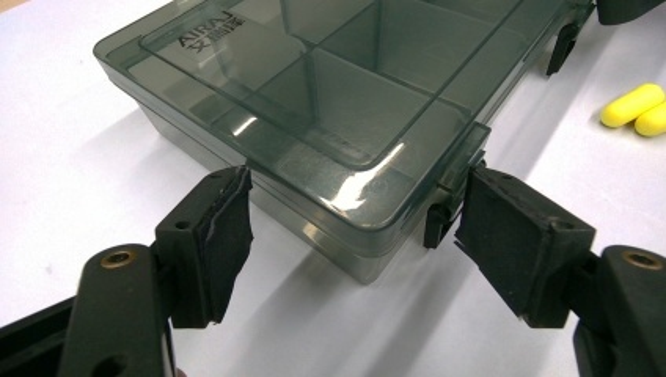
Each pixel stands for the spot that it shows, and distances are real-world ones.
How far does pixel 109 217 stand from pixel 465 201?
0.14 m

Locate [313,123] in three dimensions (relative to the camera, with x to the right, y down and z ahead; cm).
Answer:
(-0.5, -2.0, 10.3)

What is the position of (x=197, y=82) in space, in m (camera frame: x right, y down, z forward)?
(-0.047, -0.037, 0.119)

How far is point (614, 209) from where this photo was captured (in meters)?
0.13

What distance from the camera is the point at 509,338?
105mm

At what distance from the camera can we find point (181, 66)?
4.90 inches

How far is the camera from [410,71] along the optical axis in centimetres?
11.4

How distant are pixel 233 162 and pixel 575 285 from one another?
92 millimetres

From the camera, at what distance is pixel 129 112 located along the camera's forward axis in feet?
0.58

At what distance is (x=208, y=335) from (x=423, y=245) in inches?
3.13

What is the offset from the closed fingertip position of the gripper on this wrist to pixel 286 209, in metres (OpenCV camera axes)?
(-0.026, 0.001, 0.001)

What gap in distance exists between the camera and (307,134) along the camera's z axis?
0.10 meters

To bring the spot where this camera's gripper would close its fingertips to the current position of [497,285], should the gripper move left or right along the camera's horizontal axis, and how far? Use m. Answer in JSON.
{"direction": "right", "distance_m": 0.029}

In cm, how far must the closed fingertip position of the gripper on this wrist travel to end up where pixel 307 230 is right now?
2.1

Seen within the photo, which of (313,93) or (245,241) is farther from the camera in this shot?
(313,93)

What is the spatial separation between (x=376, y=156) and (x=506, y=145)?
8.5 centimetres

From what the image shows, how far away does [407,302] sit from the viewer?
113 millimetres

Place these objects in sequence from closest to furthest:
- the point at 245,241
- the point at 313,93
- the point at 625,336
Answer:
the point at 625,336
the point at 245,241
the point at 313,93

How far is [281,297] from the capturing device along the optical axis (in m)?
0.12

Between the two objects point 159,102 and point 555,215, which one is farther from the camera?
point 159,102

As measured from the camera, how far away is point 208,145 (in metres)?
0.11

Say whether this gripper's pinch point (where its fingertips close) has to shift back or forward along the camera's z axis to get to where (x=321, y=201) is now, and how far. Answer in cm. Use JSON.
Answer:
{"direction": "back", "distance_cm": 2.5}

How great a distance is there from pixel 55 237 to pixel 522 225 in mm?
165

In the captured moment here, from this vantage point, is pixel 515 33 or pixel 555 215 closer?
pixel 555 215

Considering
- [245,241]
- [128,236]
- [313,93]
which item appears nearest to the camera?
[245,241]

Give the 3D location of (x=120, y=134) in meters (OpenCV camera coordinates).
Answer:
(-0.105, -0.027, 0.168)
